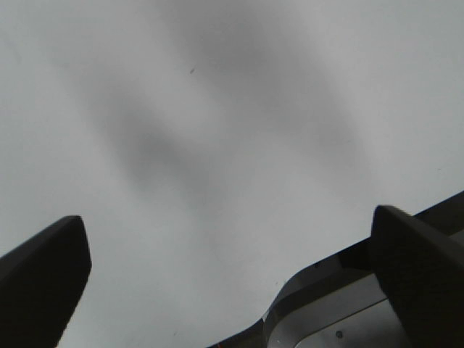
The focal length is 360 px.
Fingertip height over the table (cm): 14
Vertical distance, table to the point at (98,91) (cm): 0
